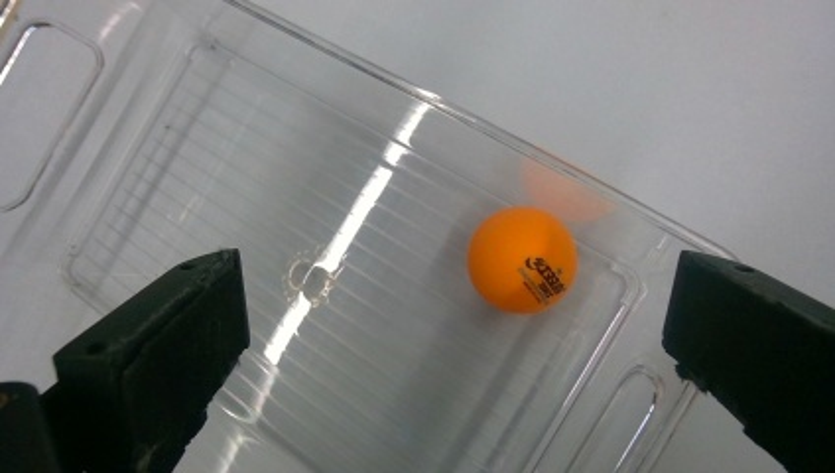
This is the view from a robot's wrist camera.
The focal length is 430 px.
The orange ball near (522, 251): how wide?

1.5 inches.

